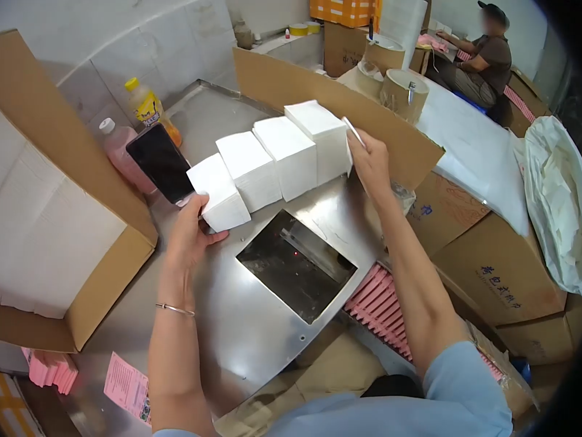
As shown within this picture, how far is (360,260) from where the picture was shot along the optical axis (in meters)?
0.375

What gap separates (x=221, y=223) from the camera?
1.187 ft

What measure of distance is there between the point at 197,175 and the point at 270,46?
79.8cm

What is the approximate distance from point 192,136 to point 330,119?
1.182 feet

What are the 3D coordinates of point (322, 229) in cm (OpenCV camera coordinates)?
(5.6, 2.0, 39.6)

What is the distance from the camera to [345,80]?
0.496 metres

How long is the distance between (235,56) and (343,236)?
451mm

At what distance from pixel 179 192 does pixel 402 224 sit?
443 mm

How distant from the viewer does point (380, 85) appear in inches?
16.59

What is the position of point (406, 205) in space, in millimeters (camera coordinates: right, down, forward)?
(232, -24, 407)

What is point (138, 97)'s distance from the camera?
1.057ft

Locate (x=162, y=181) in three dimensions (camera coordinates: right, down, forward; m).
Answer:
(-0.288, -0.083, 0.439)

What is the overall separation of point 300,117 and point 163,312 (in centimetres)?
36.7

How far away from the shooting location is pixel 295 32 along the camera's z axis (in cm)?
79.2

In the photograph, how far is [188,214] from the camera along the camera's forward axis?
290mm

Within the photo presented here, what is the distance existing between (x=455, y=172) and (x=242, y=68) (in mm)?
527

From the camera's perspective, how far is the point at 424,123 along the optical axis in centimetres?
41.6

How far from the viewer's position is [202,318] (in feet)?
1.181
